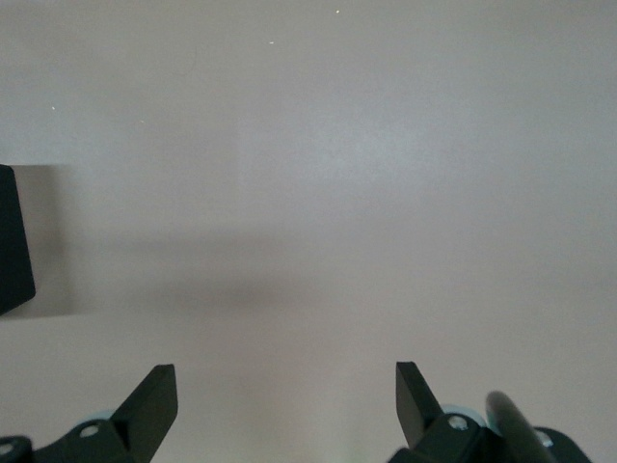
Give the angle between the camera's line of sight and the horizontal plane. 83°
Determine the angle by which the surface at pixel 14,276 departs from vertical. 1°
